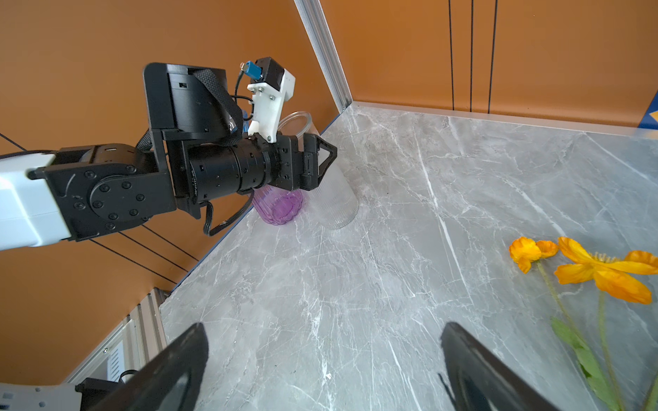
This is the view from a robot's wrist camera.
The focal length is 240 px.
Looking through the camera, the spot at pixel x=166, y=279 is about 600 millimetres away.
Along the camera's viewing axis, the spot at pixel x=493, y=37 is 408 millimetres out.
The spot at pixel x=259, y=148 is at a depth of 282 millimetres.
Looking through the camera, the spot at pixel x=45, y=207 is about 164 millimetres away.
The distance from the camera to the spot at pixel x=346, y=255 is 419 millimetres.
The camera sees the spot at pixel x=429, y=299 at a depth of 327 millimetres.
